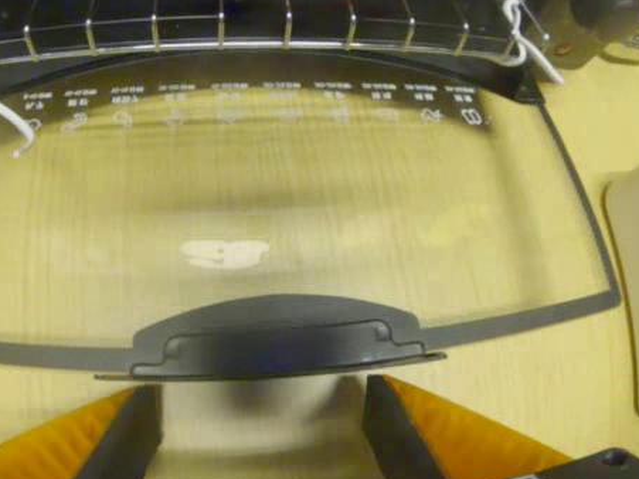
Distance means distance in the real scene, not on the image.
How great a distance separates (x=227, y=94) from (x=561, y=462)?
19.8 centimetres

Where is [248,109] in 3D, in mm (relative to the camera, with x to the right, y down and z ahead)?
(-30, -64, 188)

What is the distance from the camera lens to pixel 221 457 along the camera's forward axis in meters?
0.148

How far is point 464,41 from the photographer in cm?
16.0

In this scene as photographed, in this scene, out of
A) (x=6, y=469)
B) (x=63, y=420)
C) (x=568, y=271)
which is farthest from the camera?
(x=568, y=271)

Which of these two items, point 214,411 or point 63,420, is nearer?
point 63,420

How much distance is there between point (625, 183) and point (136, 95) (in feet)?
0.805

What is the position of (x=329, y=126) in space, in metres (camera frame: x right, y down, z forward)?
(0.005, -0.055, 0.193)

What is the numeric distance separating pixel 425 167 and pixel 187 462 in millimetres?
168

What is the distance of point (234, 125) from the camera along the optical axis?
18.5 centimetres

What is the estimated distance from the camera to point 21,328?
145 mm

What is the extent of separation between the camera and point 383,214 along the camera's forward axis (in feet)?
0.606

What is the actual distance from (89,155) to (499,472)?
0.191 meters

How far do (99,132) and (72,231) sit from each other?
0.051m

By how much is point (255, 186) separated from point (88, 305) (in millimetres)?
84

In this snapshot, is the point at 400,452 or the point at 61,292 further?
the point at 61,292

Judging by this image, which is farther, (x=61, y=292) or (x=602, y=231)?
(x=602, y=231)

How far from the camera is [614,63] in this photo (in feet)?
0.842

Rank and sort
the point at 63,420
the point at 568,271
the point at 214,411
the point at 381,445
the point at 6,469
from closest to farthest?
1. the point at 6,469
2. the point at 63,420
3. the point at 381,445
4. the point at 214,411
5. the point at 568,271

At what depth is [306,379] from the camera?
16.2 centimetres

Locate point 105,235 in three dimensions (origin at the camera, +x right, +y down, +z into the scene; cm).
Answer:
(-8.2, 0.0, 16.1)

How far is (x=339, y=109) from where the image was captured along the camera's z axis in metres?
0.196

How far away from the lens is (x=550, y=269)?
7.60 inches
